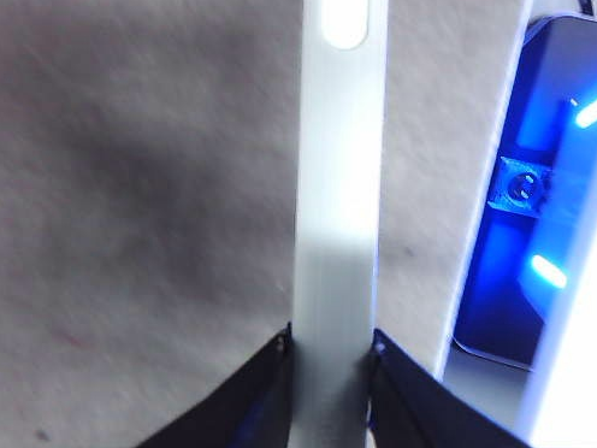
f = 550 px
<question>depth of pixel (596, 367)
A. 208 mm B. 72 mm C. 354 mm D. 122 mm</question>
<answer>A.</answer>
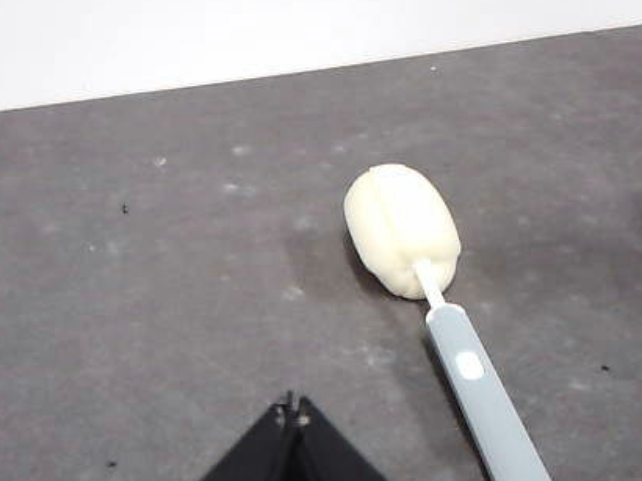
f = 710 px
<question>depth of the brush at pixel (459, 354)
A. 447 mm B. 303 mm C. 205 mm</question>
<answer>B.</answer>
